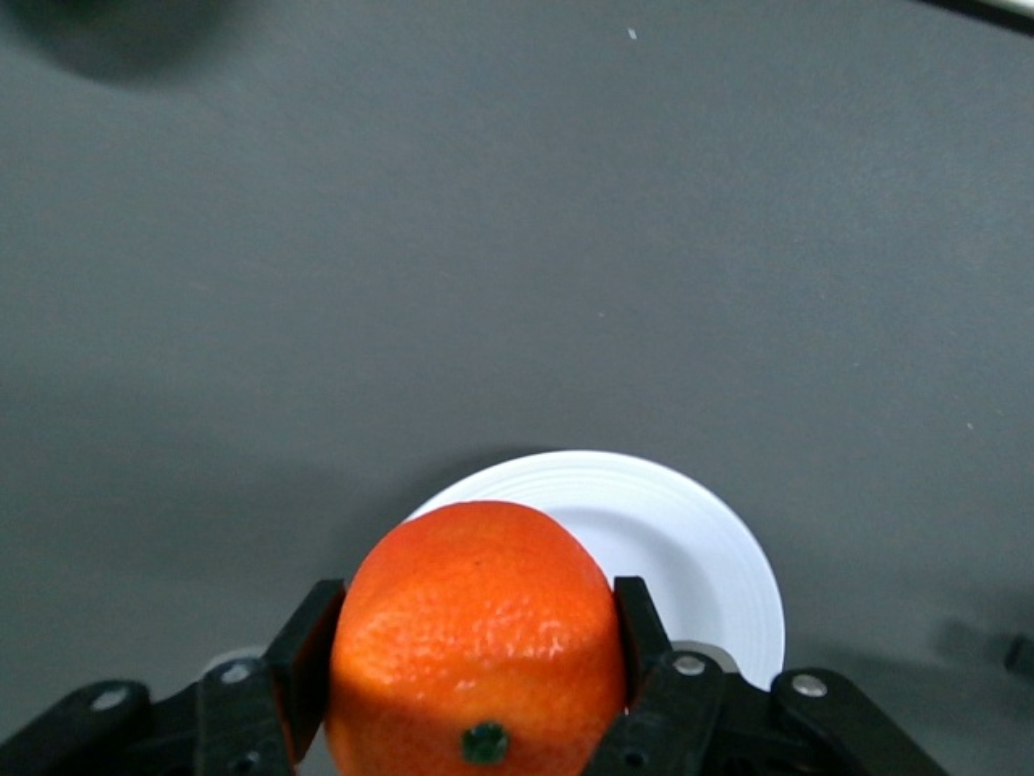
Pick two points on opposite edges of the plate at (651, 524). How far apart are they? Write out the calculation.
Real size ≈ 16.3 cm
Edge pixels: (486, 469), (782, 610)
Apparent size = √((782 - 486)² + (610 - 469)²) = 328 px
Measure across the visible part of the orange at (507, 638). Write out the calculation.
Real size ≈ 6.1 cm
Edge pixels: (335, 638), (619, 638)
Apparent size = 619 - 335 = 284 px
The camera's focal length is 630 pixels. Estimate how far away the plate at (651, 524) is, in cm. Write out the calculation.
Distance = focal length × real size / apparent size = 630 × 16.3 / 328 = 31.3 cm
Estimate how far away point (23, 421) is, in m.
0.309
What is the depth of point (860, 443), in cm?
33.3
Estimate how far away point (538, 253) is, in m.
0.307
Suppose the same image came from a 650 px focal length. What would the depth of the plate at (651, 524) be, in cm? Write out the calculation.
Distance = focal length × real size / apparent size = 650 × 16.3 / 328 = 32.3 cm
